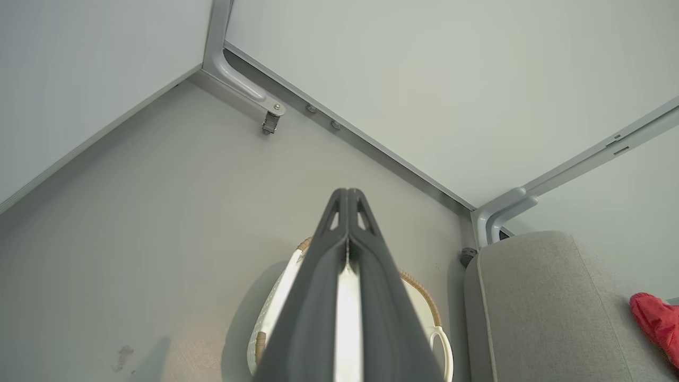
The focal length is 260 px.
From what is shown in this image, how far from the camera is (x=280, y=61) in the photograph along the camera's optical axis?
66.2cm

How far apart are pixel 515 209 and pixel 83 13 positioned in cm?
105.3

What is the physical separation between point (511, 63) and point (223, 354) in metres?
0.78

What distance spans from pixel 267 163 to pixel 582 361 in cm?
69.6

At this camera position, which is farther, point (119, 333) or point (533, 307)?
point (533, 307)

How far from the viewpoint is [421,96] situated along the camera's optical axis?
2.128 ft

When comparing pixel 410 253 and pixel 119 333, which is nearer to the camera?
pixel 119 333

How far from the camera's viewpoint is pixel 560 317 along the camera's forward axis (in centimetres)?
45.0

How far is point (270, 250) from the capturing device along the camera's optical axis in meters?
0.52

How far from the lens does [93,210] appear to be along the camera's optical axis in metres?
0.40

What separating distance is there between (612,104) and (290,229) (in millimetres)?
779

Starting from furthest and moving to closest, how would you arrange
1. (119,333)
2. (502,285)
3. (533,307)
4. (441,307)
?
(441,307) → (502,285) → (533,307) → (119,333)

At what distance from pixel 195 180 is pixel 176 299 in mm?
220

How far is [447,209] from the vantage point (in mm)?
920

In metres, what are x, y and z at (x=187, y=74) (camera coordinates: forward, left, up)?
(0.536, 0.318, 0.227)

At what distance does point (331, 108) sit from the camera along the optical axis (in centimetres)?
72.7

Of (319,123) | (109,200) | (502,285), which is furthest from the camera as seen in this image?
(319,123)

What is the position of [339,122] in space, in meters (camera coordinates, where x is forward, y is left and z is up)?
(0.752, -0.001, 0.174)

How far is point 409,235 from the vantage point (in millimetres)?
744

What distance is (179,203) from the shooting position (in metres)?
0.47

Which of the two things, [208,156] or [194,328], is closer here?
[194,328]

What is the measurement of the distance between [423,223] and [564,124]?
0.44 m

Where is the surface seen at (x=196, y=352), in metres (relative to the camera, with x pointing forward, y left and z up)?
(0.374, 0.212, -0.252)
